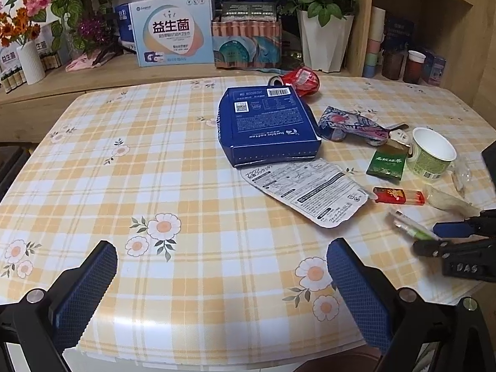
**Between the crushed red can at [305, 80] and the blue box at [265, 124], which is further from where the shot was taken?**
The crushed red can

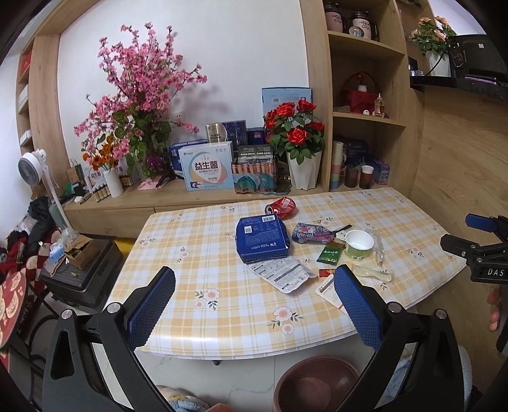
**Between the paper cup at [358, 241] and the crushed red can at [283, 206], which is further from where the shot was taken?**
The crushed red can

